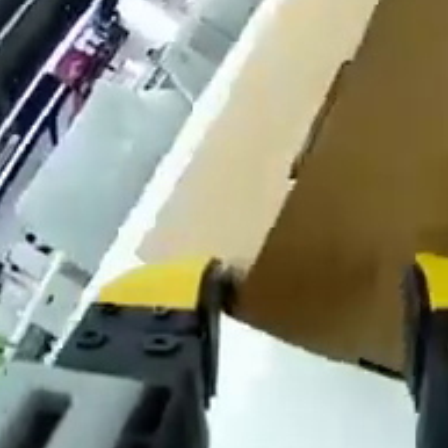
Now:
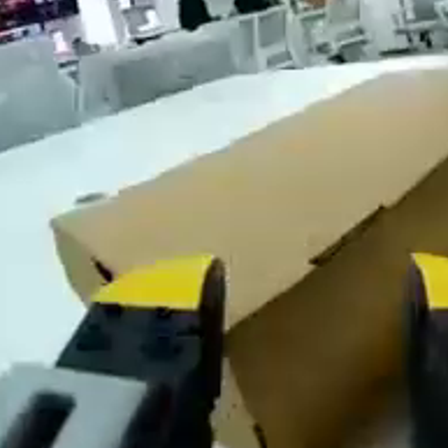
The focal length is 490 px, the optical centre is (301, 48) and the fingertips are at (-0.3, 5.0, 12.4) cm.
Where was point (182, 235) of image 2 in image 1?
[216, 206]
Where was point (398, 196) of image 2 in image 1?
[359, 40]
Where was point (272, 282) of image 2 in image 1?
[272, 219]
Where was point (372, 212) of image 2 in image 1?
[335, 76]
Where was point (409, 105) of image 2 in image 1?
out of view
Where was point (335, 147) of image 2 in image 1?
[318, 16]
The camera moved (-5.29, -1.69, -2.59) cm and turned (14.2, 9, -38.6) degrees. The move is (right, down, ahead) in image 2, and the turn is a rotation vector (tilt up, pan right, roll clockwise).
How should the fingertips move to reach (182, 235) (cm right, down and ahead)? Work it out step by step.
In image 1: (216, 206)
Lens distortion: noticeable, but triangulation still works here
Without the rotation = (216, 206) rotated by (-14.2, -9, 38.6) degrees = (-12, 224)
Parallax in x = -12 − 182 = -194 px
Pixels from centre = -12 − 301 = -313 px
Depth = (focal length × move right − pixels from centre × move ahead) ÷ parallax = (490 × (-5.29) − (-313) × (-2.59)) ÷ (-194) = (-2592.1 − 810.67) ÷ (-194) = -3402.77 ÷ (-194) = 17.5 cm
Right of the camera ≈ -4.6 cm
Down from the camera ≈ 7.2 cm
From the fingertips = (right, down, depth) − fingertips = (-4.6, 7.2, 17.5) − (-0.3, 5.0, 12.4) = (-4.3, 2.2, 5.1) cm
Is that point where the fingertips would close? no
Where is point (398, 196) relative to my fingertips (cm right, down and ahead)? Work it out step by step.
In image 1: (359, 40)
Lens distortion: small
Without the rotation = (359, 40) rotated by (-14.2, -9, 38.6) degrees = (239, 168)
Parallax in x = 239 − 398 = -159 px
Pixels from centre = 239 − 301 = -62 px
Depth = (focal length × move right − pixels from centre × move ahead) ÷ parallax = (490 × (-5.29) − (-62) × (-2.59)) ÷ (-159) = (-2592.1 − 160.58) ÷ (-159) = -2752.68 ÷ (-159) = 17.3 cm
Right of the camera ≈ 3.6 cm
Down from the camera ≈ 5.5 cm
From the fingertips = (right, down, depth) − fingertips = (3.6, 5.5, 17.3) − (-0.3, 5.0, 12.4) = (3.9, 0.5, 4.9) cm
Is that point where the fingertips would close? no
